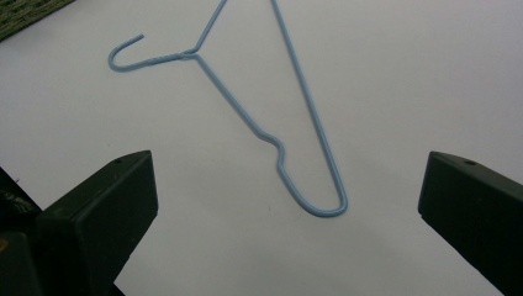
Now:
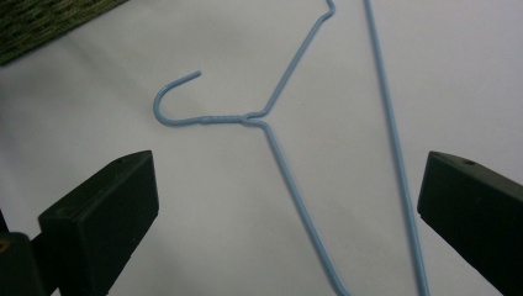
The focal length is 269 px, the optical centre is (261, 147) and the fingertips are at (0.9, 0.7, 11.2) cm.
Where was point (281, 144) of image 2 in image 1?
[211, 66]
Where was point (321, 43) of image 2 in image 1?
[234, 2]
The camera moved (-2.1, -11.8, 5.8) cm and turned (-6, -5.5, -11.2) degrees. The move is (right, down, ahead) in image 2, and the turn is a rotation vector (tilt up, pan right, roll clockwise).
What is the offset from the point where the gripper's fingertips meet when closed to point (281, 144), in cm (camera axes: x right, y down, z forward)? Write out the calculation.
Same point in image 1: (211, 66)
Lens distortion: small
Without the rotation = (211, 66) rotated by (6, 5.5, 11.2) degrees = (256, 29)
Parallax in y = 29 − 144 = -115 px
Pixels from centre = 29 − 147 = -118 px
Depth = (focal length × move down − pixels from centre × move ahead) / parallax = (269 × (-11.8) − (-118) × 5.8) / (-115) = (-3174.2 − (-684.4)) / (-115) = -2489.8 / (-115) = 21.7 cm
Right of the camera = (x − centre x) × depth / focal length = (281 − 261) × 21.7 / 269 = 1.6 cm
Down from the camera = (y − centre y) × depth / focal length = (144 − 147) × 21.7 / 269 = -0.2 cm
Offset = (right, down, depth) − fingertips = (1.6, -0.2, 21.7) − (0.9, 0.7, 11.2) = (0.7, -0.9, 10.5) cm
Between the fingers? no
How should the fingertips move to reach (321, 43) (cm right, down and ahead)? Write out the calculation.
Same point in image 1: (234, 2)
Lens distortion: small
Without the rotation = (234, 2) rotated by (6, 5.5, 11.2) degrees = (292, -37)
Parallax in y = -37 − 43 = -80 px
Pixels from centre = -37 − 147 = -184 px
Depth = (focal length × move down − pixels from centre × move ahead) / parallax = (269 × (-11.8) − (-184) × 5.8) / (-80) = (-3174.2 − (-1067.2)) / (-80) = -2107 / (-80) = 26.3 cm
Right of the camera = (x − centre x) × depth / focal length = (321 − 261) × 26.3 / 269 = 5.9 cm
Down from the camera = (y − centre y) × depth / focal length = (43 − 147) × 26.3 / 269 = -10.2 cm
Offset = (right, down, depth) − fingertips = (5.9, -10.2, 26.3) − (0.9, 0.7, 11.2) = (5.0, -10.9, 15.1) cm
Between the fingers? no
